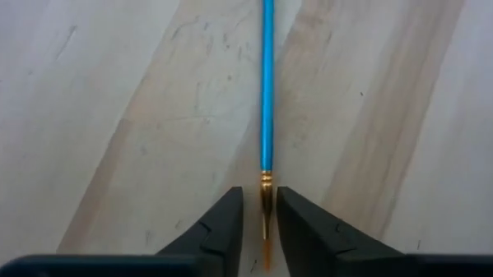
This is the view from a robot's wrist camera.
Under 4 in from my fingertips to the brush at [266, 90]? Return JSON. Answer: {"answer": true}
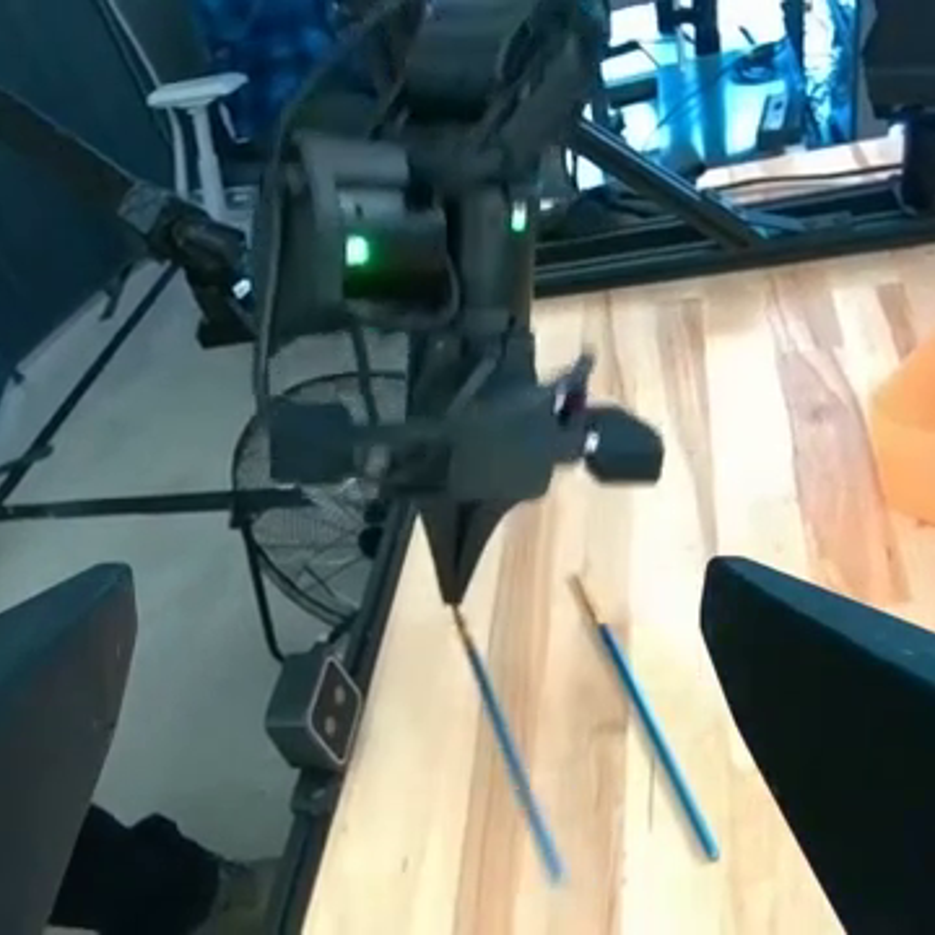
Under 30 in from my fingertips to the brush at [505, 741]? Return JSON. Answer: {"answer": true}
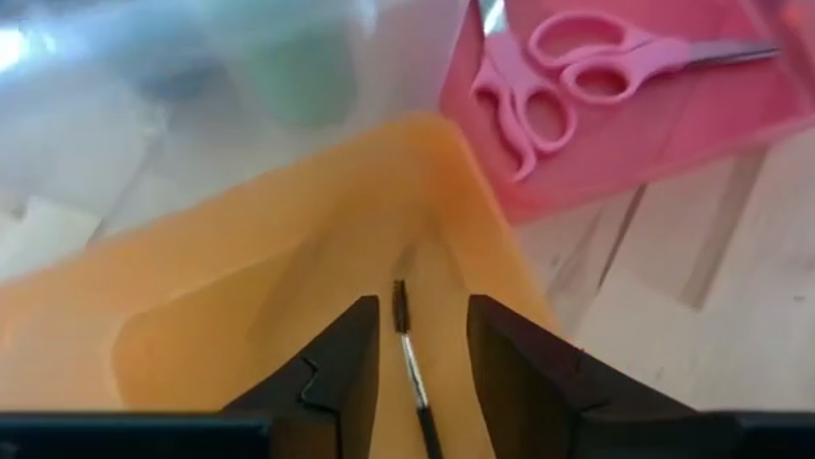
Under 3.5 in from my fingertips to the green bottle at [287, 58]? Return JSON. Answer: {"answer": false}
